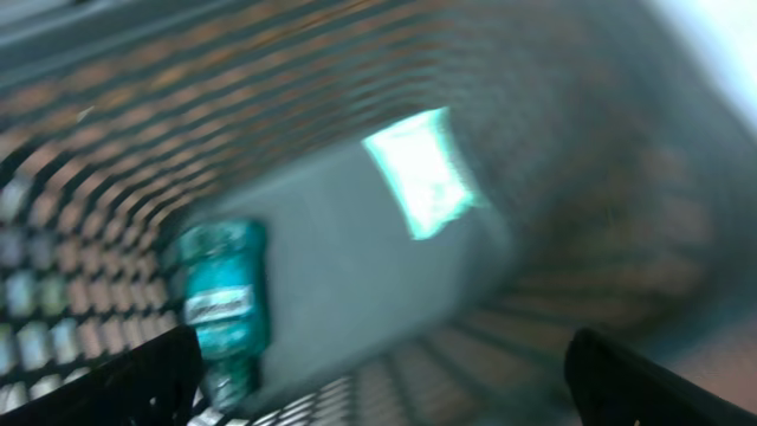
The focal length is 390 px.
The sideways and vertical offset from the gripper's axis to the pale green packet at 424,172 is 4.7 centimetres right and 7.6 centimetres down.
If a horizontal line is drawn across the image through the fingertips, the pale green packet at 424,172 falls above it.
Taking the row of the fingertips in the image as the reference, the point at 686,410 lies below it.
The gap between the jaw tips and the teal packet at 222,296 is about 30.8 centimetres.
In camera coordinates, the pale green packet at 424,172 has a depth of 43.4 centimetres.
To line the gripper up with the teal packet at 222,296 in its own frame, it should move 15.0 centimetres left and 15.7 centimetres down.
